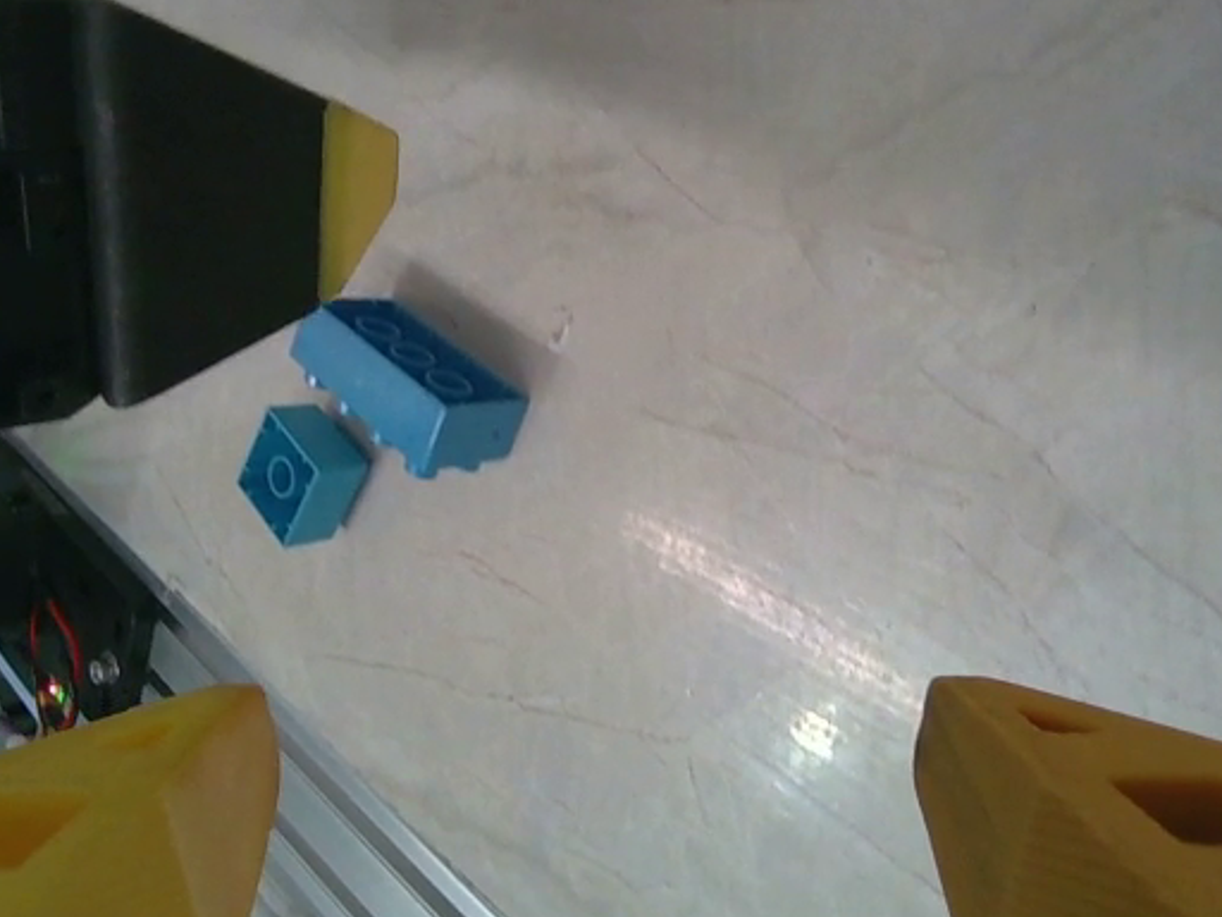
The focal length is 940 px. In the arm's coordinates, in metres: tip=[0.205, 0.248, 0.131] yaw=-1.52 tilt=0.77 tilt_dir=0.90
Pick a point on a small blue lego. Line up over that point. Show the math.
Small blue lego: pixel (304, 476)
Where the gripper would land: (942, 558)
Gap right in the picture ≈ -0.184 m
Gap up in the picture ≈ 0.010 m
Picture right, in the arm's axes = (cos(yaw), sin(yaw)) = (cos(-1.52), sin(-1.52)) = (0.051, -0.999)
Picture up, in the arm's axes = (-sin(yaw), cos(yaw)) = (0.999, 0.051)
Move = gap right · picture right + gap up · picture up = -0.184 · (0.051, -0.999) + 0.010 · (0.999, 0.051) = (0.001, 0.184) m
New position = tip + move = (0.205, 0.248) + (0.001, 0.184) = (0.206, 0.432) m
Length of the move = √(0.001² + 0.184²) = 0.184 m
Lined up before the move (within 0.02 m)? 0.184 ≥ 0.02, so no
